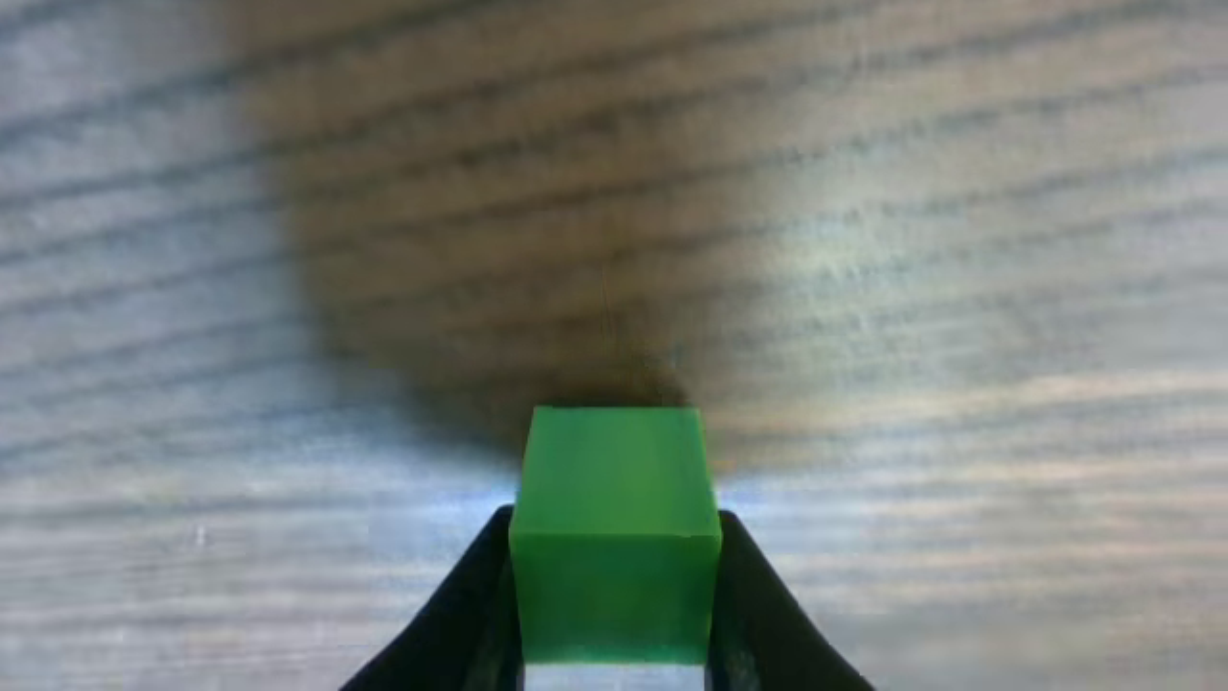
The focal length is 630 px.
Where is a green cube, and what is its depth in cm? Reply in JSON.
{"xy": [616, 524], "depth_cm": 7.6}
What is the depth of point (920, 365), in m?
0.102
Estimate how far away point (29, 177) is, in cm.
8.9
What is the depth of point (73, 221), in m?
0.092
